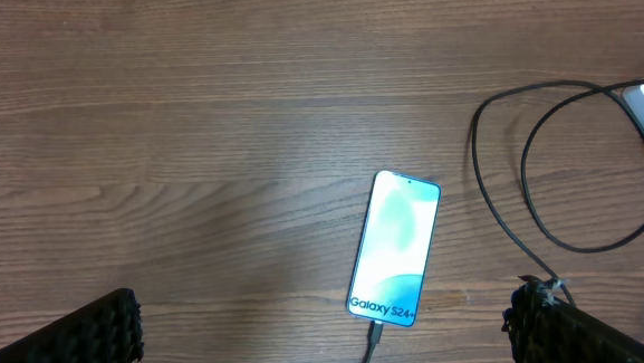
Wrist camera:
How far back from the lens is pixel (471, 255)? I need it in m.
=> 0.41 meters.
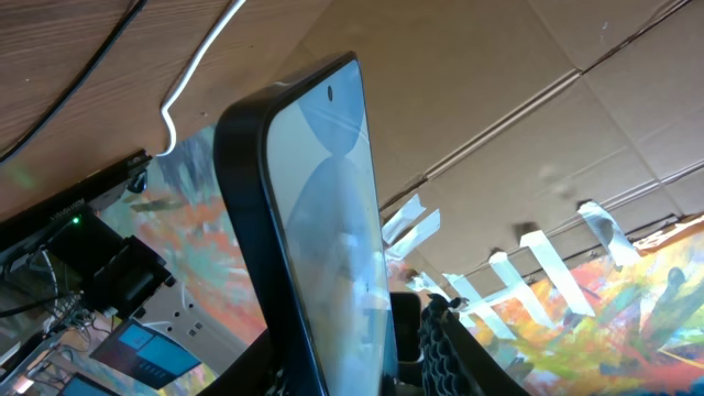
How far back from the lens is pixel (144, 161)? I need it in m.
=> 0.54 meters.
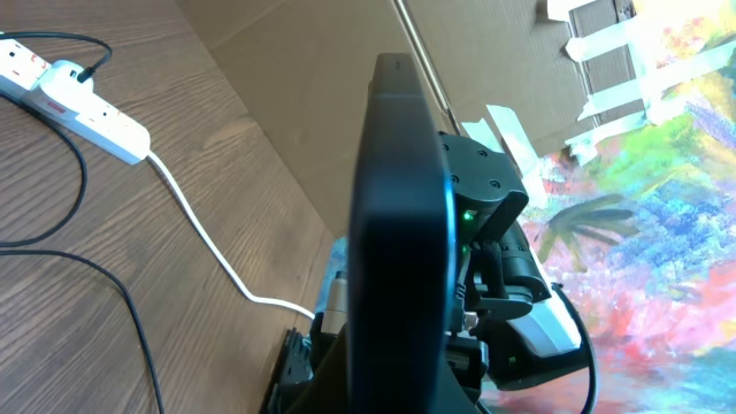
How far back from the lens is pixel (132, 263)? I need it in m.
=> 0.50 meters.
